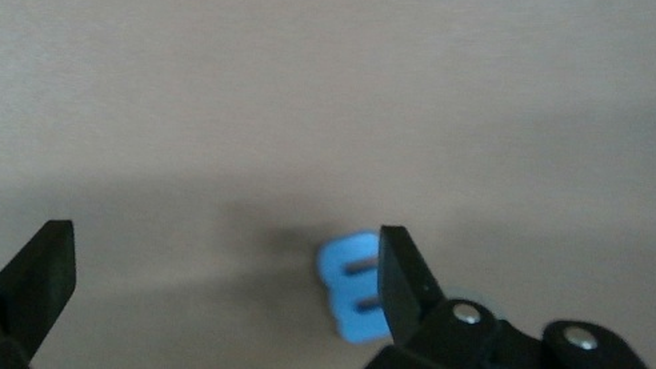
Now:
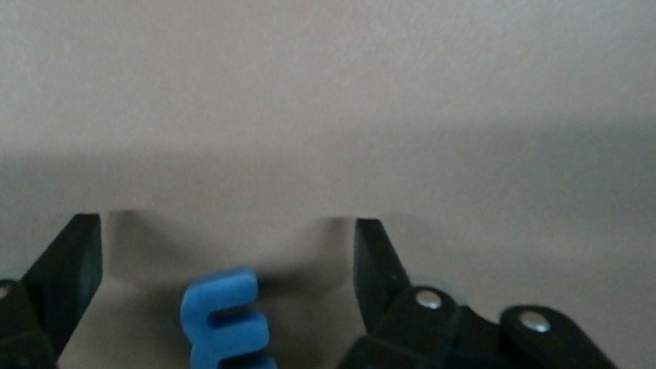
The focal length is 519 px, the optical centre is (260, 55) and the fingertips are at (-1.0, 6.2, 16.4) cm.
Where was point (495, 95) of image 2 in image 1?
[560, 78]
